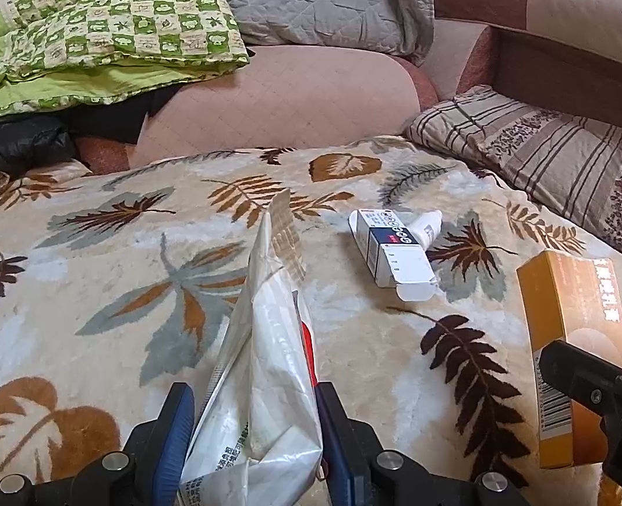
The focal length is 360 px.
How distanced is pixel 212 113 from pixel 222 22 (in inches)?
6.79

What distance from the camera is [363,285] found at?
0.275 metres

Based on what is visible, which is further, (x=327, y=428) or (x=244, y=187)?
(x=244, y=187)

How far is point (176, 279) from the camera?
9.95 inches

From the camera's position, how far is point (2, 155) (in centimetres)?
36.1

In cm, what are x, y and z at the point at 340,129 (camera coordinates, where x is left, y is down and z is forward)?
(-6.5, -24.5, 68.5)

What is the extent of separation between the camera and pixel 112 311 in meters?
0.215

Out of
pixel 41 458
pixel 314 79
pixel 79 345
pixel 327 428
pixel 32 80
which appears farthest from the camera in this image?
pixel 314 79

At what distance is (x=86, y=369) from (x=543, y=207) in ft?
2.045

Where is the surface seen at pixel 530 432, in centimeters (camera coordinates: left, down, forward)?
(-13.1, 9.4, 15.8)

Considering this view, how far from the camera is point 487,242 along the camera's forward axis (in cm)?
36.5

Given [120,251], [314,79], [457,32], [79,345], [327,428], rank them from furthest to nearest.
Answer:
[457,32] > [314,79] > [120,251] > [79,345] > [327,428]

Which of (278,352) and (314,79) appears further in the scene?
(314,79)

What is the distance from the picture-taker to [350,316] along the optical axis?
241 millimetres

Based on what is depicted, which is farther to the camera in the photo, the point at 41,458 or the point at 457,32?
the point at 457,32

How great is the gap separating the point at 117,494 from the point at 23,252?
32.3 centimetres

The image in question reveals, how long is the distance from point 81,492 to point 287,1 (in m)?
0.830

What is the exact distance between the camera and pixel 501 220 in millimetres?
410

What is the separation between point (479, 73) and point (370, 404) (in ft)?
2.992

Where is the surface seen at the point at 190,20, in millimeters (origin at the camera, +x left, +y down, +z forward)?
(184, -409, 497)

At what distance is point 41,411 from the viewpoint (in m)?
0.135

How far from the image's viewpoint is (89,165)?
1.724 ft

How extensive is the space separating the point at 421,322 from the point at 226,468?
0.628 feet
